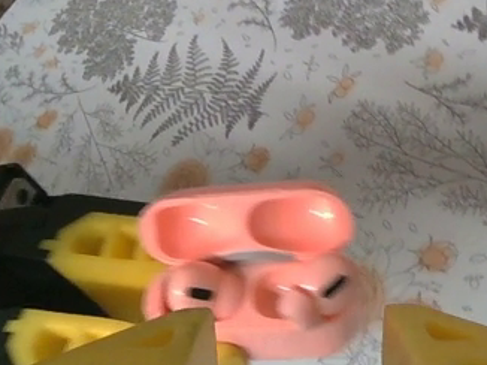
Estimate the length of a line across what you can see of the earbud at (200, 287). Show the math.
True span ≈ 2.0 cm
Edge pixels: (167, 282), (240, 295)
Apparent span = √((240 - 167)² + (295 - 282)²) = 74 px
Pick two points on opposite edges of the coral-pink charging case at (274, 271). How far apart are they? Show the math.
True span ≈ 5.7 cm
Edge pixels: (159, 276), (356, 268)
Apparent span = √((356 - 159)² + (276 - 268)²) = 197 px
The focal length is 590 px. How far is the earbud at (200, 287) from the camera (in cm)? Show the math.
Depth = focal length × true span / apparent span = 590 × 2.0 / 74 = 15.9 cm
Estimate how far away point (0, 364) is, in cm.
15.4
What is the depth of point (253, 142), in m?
0.41
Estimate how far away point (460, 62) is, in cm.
38.1
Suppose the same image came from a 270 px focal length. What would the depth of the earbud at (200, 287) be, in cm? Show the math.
Depth = focal length × true span / apparent span = 270 × 2.0 / 74 = 7.3 cm
